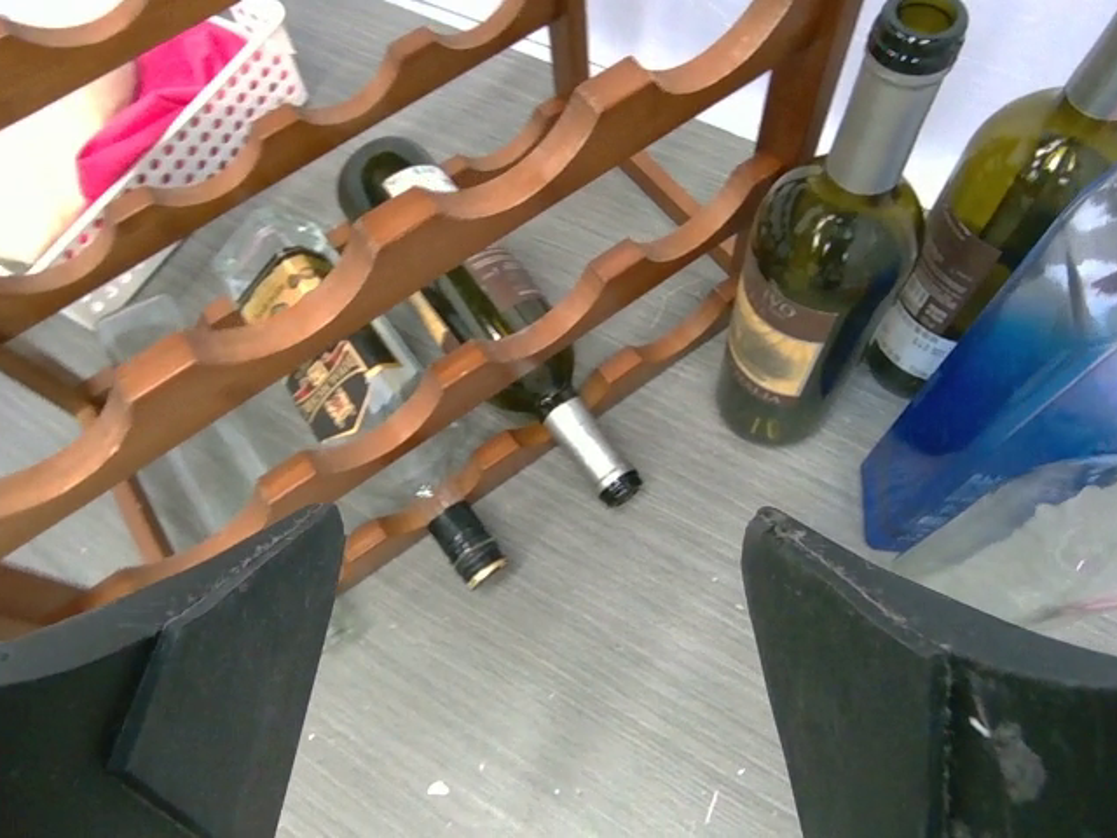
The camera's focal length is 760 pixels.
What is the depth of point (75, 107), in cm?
52.8
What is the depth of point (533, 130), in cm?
57.3
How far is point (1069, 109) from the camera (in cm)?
30.5
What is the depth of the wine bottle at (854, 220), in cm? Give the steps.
Physical size ≈ 6.6 cm
Edges: (782, 178), (916, 257)
Size in pixels = √((916 − 782)² + (257 − 178)²) = 156 px
Distance from the camera = focal length × physical size ÷ size in pixels = 760 × 6.6 ÷ 156 = 32.2 cm
